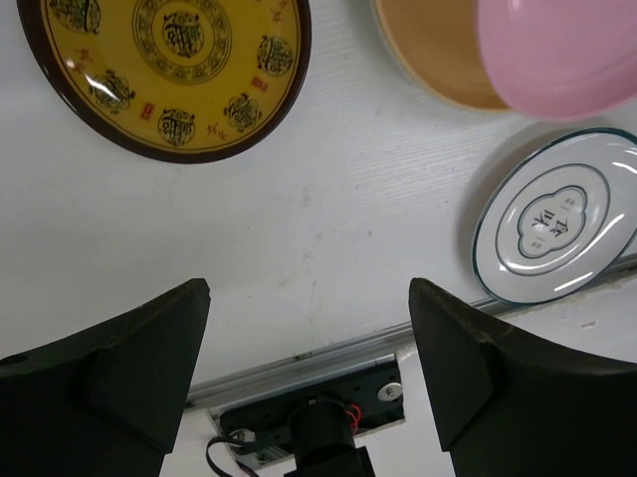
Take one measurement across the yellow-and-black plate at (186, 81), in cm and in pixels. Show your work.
Actual size ≈ 14.0 cm
Edges: (50, 81), (302, 81)
Apparent size = 302 - 50 = 252 px
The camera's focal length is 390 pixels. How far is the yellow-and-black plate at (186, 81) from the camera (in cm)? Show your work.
Distance = focal length × actual size / apparent size = 390 × 14.0 / 252 = 21.7 cm
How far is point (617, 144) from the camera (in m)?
0.339
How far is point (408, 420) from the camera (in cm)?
48.0
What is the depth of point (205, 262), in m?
0.313
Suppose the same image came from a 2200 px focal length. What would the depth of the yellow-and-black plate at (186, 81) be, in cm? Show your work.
Distance = focal length × actual size / apparent size = 2200 × 14.0 / 252 = 122.2 cm
